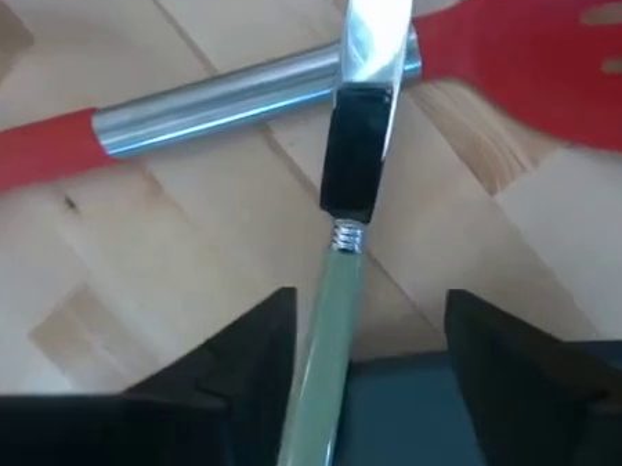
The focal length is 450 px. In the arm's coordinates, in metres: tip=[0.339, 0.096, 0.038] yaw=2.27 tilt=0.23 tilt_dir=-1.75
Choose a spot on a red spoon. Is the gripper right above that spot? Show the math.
Red spoon: at (552, 56)
Where the gripper would land: (382, 256)
Error right in the image ≈ 0.048 m
Error up in the image ≈ 0.064 m
Image right, in the arm's axes = (cos(yaw), sin(yaw)) = (cos(2.27), sin(2.27)) = (-0.644, 0.765)
Image up, in the arm's axes = (-sin(yaw), cos(yaw)) = (-0.765, -0.644)
Move = error right × image right + error up × image up = 0.048 × (-0.644, 0.765) + 0.064 × (-0.765, -0.644) = (-0.080, -0.004) m
Target = tip + move = (0.339, 0.096) + (-0.080, -0.004) = (0.259, 0.092) m
Distance to move = √((-0.080)² + (-0.004)²) = 0.080 m
Lined up (within 0.02 m)? 0.080 ≥ 0.02, so no
